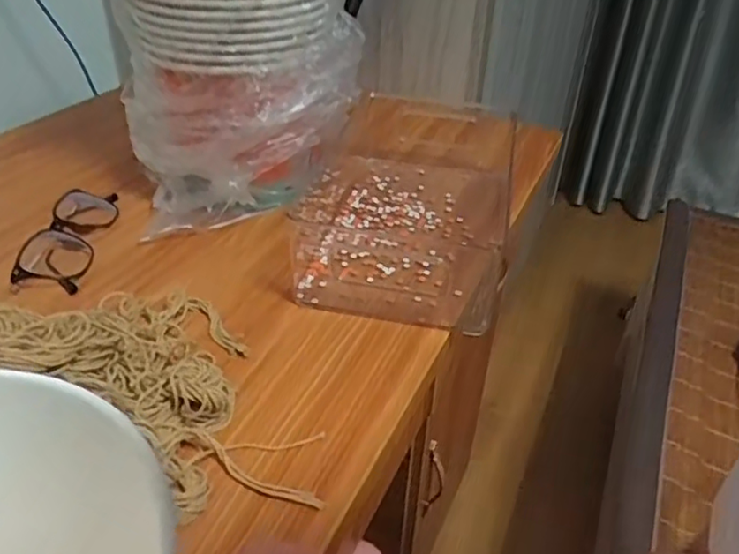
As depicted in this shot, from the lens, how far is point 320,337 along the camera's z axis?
42.3cm

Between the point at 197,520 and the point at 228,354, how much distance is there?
0.12 m

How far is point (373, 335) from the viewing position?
0.42m

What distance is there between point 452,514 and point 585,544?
0.33 m

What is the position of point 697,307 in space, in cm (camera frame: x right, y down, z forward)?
(52.6, 4.9, 96.5)

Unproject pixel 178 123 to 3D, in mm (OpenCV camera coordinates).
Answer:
(-156, -126, 497)

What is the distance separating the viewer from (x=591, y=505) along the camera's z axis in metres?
1.42

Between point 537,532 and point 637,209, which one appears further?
point 637,209

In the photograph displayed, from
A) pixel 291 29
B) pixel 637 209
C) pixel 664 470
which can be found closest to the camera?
pixel 291 29

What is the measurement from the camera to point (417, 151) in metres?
0.63

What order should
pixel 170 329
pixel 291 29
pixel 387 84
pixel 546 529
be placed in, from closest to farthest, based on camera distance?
pixel 170 329, pixel 291 29, pixel 387 84, pixel 546 529

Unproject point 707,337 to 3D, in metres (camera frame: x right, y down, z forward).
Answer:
(0.516, 0.092, 0.919)

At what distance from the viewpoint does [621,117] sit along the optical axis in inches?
62.37

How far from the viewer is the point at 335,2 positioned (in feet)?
1.62

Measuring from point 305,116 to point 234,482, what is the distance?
306mm

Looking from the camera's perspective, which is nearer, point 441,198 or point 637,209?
point 441,198

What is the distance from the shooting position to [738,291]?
993mm

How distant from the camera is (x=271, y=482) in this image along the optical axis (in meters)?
0.33

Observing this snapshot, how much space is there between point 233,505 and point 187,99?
0.32m

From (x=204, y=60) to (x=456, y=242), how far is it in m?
0.25

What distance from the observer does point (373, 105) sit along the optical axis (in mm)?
602

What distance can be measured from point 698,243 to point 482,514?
79.7cm
